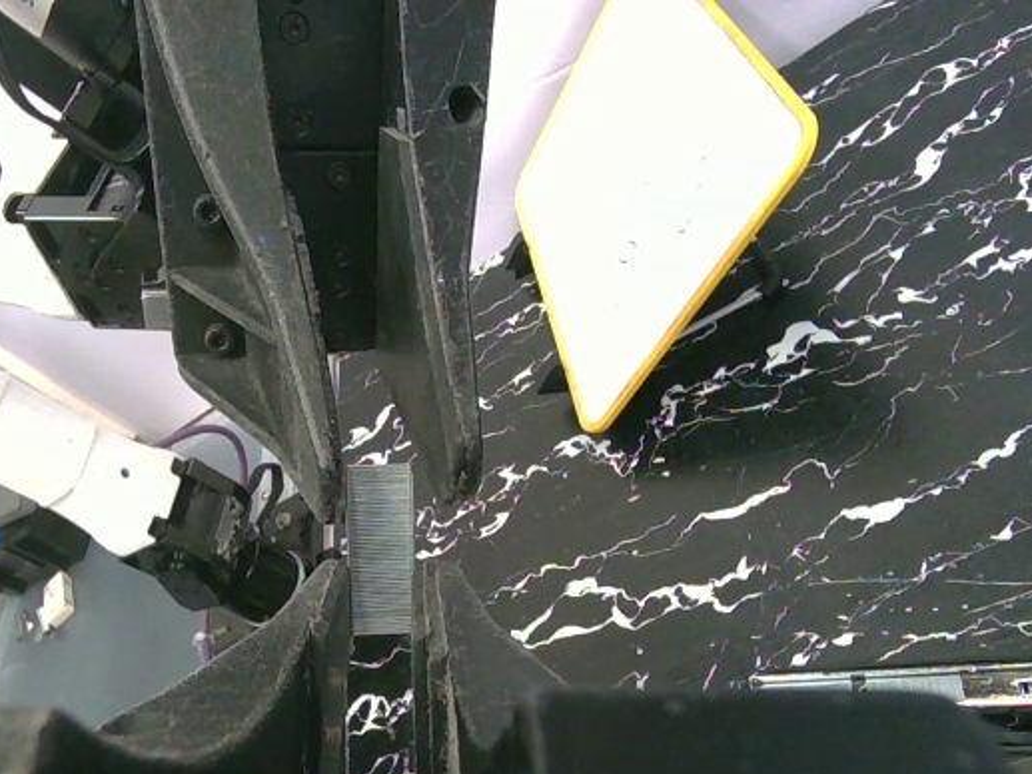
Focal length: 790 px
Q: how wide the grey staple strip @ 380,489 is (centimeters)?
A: 1.2 cm
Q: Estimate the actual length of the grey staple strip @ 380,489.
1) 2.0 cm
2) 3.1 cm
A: 2) 3.1 cm
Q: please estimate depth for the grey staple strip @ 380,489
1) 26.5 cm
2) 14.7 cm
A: 2) 14.7 cm
